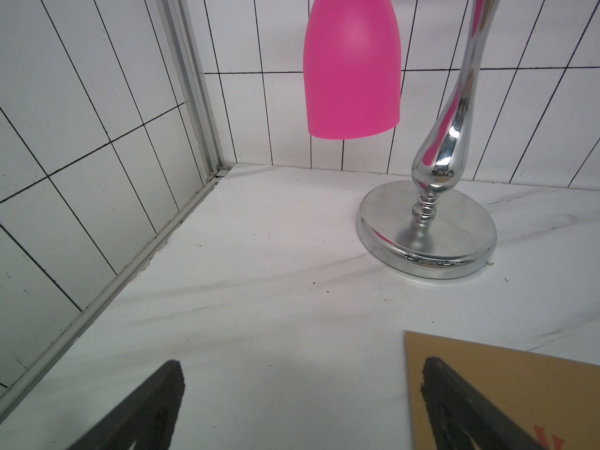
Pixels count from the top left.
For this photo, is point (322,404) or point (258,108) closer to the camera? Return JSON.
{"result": "point (322,404)"}
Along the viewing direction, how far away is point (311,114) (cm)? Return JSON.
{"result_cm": 21.0}
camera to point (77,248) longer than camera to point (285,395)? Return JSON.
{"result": true}
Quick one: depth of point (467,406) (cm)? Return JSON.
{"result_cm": 7.2}
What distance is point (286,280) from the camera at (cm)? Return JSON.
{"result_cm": 24.9}
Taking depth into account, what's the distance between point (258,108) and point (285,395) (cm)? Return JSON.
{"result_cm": 38.9}
